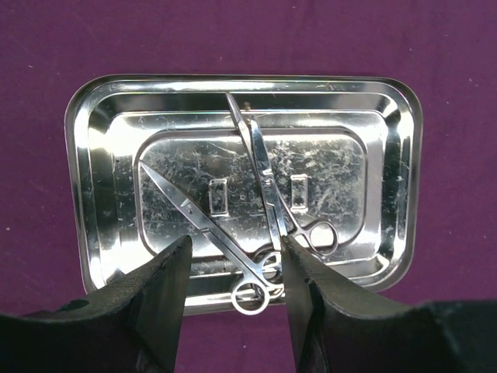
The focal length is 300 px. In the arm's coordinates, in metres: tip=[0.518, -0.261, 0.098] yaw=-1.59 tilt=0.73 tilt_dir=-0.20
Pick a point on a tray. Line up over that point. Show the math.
Tray: at (342, 136)
Spot straight below the gripper: (224, 210)
Gap right in the image ≈ 0.088 m
Gap up in the image ≈ 0.054 m
Image right, in the arm's axes = (cos(yaw), sin(yaw)) = (cos(-1.59), sin(-1.59)) = (-0.019, -1.000)
Image up, in the arm's axes = (-sin(yaw), cos(yaw)) = (1.000, -0.019)
Move = gap right * image right + gap up * image up = 0.088 * (-0.019, -1.000) + 0.054 * (1.000, -0.019) = (0.052, -0.089) m
Target = tip + move = (0.518, -0.261) + (0.052, -0.089) = (0.570, -0.350) m
Distance to move = sqrt(0.052^2 + (-0.089)^2) = 0.103 m
Already lined up (within 0.02 m)? 0.103 >= 0.02, so no
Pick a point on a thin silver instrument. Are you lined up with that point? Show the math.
Thin silver instrument: at (252, 275)
Spot straight below the gripper: (224, 210)
Gap right in the image ≈ 0.020 m
Gap up in the image ≈ -0.049 m
Image right, in the arm's axes = (cos(yaw), sin(yaw)) = (cos(-1.59), sin(-1.59)) = (-0.019, -1.000)
Image up, in the arm's axes = (-sin(yaw), cos(yaw)) = (1.000, -0.019)
Move = gap right * image right + gap up * image up = 0.020 * (-0.019, -1.000) + (-0.049) * (1.000, -0.019) = (-0.049, -0.019) m
Target = tip + move = (0.518, -0.261) + (-0.049, -0.019) = (0.469, -0.280) m
Distance to move = sqrt((-0.049)^2 + (-0.019)^2) = 0.053 m
Lined up (within 0.02 m)? 0.053 >= 0.02, so no
